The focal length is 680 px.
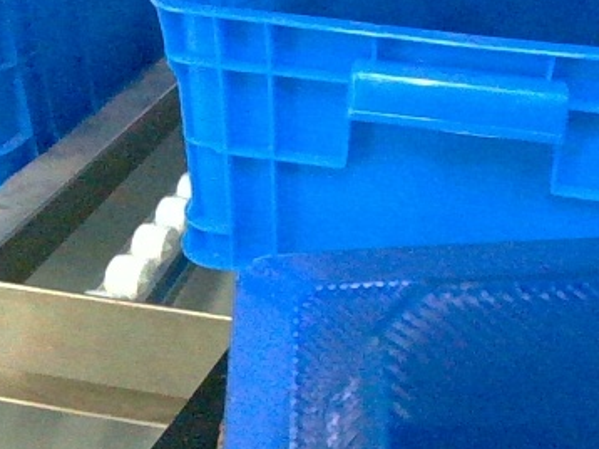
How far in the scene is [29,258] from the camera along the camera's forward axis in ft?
1.47

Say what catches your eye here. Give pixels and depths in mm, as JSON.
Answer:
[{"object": "blue bin", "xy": [459, 98], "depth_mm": 302}]

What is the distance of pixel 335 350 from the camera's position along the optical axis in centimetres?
7.8

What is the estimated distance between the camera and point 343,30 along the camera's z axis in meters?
0.31

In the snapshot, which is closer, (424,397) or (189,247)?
(424,397)

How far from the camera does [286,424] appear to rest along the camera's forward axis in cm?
7.5

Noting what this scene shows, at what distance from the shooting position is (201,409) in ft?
0.29

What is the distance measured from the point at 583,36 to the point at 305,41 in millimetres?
463

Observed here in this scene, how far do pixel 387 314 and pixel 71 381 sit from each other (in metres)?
0.37

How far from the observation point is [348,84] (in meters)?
0.32

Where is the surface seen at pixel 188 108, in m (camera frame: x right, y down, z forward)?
(-0.058, -0.062, 0.367)

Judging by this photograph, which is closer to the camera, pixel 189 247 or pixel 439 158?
pixel 439 158

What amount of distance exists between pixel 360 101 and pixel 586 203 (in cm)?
12.8

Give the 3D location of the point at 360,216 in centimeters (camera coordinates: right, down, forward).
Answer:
(3.4, -0.4, 37.2)

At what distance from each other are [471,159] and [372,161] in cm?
5.1

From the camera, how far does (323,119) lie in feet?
1.12

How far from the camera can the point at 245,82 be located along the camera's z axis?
344 mm

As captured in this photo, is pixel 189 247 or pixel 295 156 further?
pixel 189 247
